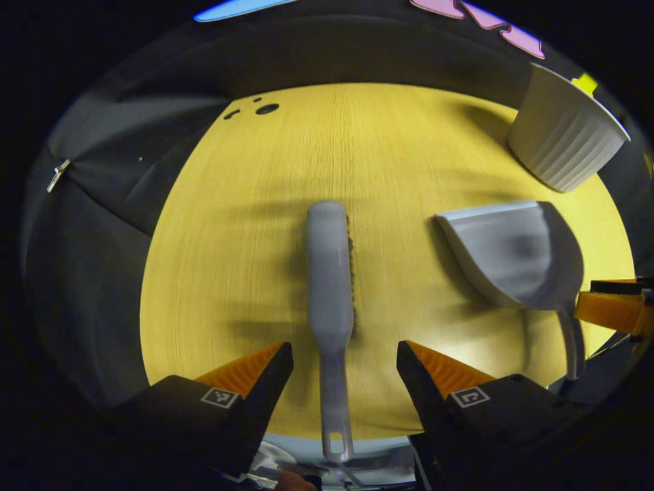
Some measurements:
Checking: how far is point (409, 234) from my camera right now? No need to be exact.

196 mm

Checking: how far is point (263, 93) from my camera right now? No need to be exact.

402 mm

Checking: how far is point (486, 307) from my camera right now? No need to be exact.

155 mm

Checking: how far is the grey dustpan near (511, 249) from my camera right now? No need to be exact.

173 mm

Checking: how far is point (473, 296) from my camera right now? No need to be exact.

162 mm

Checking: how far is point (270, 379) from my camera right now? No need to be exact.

93 mm

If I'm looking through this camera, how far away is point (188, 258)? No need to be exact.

209 mm

